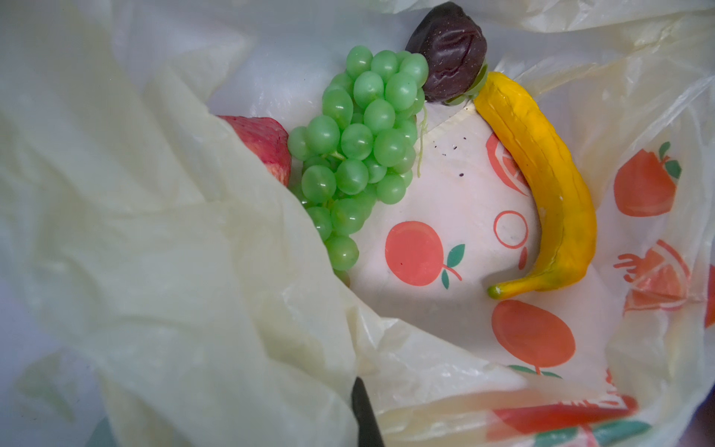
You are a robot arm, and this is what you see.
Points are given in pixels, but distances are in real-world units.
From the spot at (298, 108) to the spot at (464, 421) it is 17.8cm.
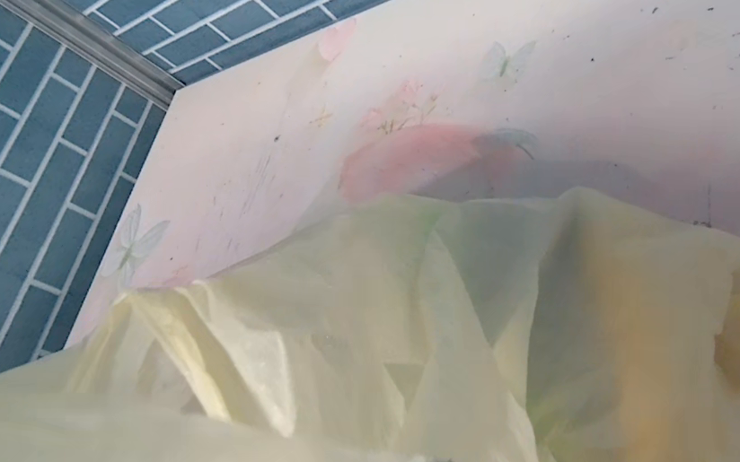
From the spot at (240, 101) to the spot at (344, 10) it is 15.3cm.
